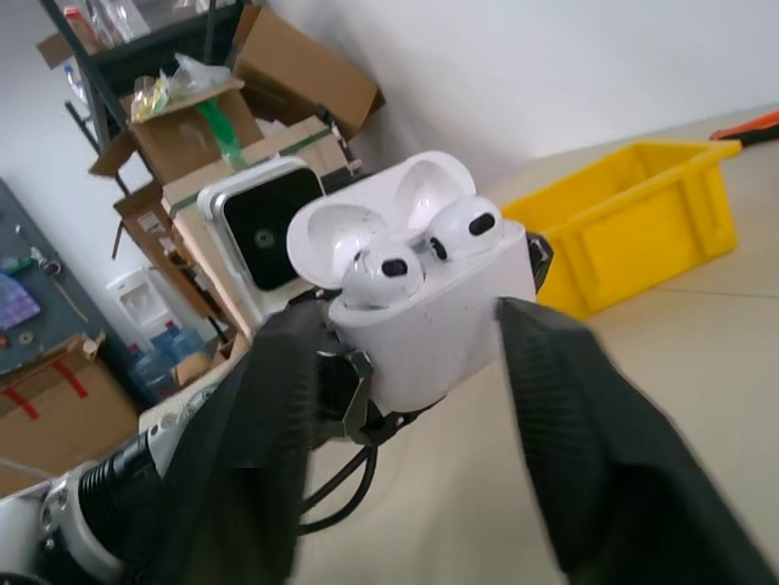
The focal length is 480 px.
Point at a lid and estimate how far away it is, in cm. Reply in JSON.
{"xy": [393, 204], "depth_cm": 12.0}
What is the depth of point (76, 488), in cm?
23.6
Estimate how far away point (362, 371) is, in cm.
11.4
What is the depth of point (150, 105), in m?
0.91
